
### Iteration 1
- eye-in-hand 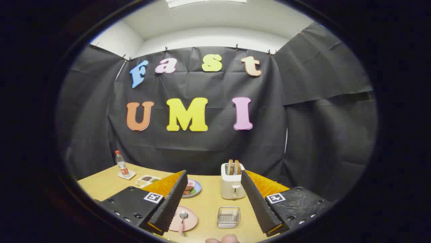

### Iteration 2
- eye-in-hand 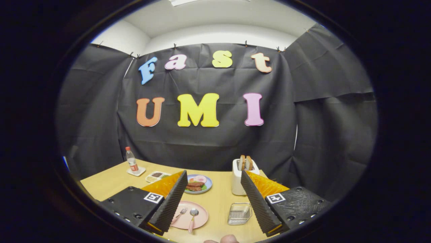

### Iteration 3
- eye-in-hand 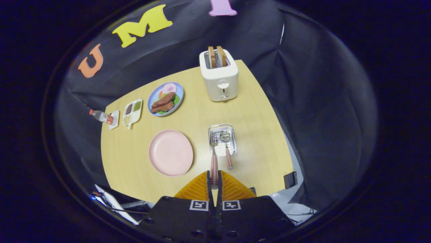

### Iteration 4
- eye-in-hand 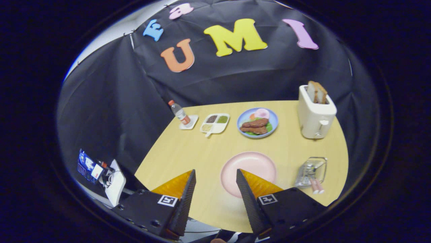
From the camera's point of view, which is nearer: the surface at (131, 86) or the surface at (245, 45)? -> The surface at (245, 45)
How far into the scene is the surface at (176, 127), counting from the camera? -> 73 centimeters
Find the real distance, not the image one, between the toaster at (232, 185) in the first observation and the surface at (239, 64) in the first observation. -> 108 centimeters
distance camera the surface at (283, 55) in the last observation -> 44 centimeters
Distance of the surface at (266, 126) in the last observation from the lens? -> 47 centimeters
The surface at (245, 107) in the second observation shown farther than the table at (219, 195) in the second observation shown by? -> 42 centimeters
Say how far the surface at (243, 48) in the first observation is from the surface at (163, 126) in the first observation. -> 120 centimeters
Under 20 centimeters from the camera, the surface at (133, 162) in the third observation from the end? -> No
